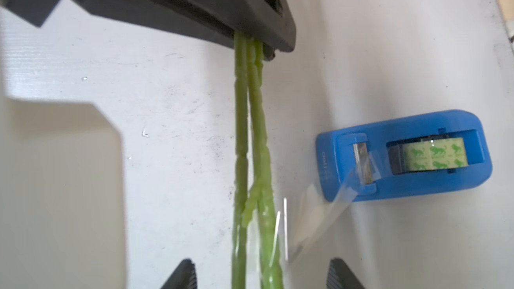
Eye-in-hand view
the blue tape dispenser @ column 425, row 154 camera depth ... 179 millimetres.
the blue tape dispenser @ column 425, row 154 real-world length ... 120 millimetres.
